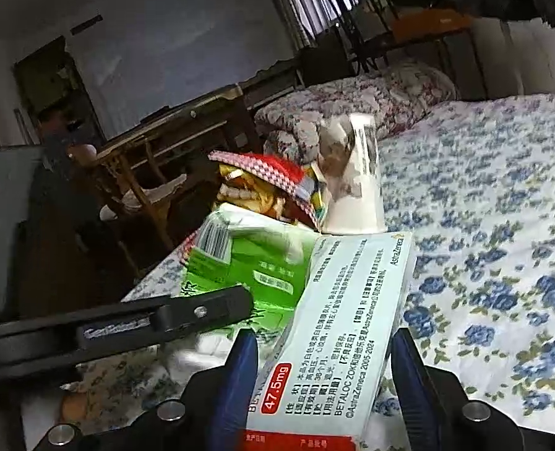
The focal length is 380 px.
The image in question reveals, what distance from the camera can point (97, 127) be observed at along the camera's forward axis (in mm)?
3199

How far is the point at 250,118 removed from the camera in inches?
82.41

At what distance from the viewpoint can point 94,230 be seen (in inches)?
98.78

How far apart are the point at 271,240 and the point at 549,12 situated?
120.3 centimetres

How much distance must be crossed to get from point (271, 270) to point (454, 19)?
1.718 metres

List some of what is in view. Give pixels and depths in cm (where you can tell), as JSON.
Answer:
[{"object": "medicine box", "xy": [343, 336]}, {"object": "paper cup", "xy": [355, 187], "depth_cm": 24.1}]

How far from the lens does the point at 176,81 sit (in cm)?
321.3

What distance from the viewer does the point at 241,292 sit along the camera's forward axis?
0.169 m

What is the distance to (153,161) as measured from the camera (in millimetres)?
1934

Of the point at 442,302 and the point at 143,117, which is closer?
the point at 442,302

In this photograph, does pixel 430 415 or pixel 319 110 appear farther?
pixel 319 110

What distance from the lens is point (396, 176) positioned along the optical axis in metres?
0.378

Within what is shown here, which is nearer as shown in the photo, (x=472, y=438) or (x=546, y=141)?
(x=472, y=438)

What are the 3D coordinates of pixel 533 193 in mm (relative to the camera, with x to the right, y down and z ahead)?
(182, -25, 229)

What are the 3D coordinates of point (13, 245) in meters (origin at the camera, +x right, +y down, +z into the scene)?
(-0.106, 0.006, 0.125)

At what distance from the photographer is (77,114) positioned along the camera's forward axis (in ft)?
10.270

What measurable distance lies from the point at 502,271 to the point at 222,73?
3495 millimetres

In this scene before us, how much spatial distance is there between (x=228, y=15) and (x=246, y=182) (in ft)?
11.724
